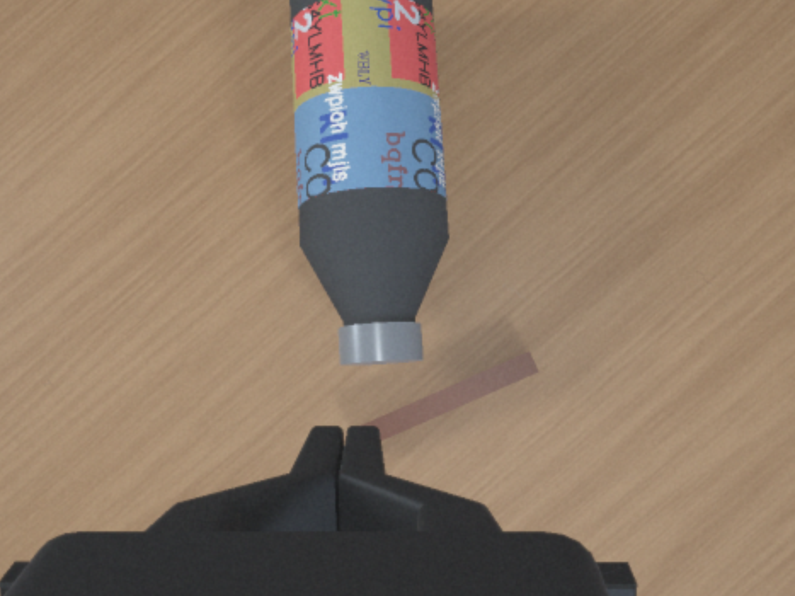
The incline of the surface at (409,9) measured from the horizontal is 47 deg.
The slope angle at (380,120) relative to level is 17 deg.
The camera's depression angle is 81 deg.
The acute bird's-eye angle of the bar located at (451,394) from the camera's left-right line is 23 deg.
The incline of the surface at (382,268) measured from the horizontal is 30 deg.
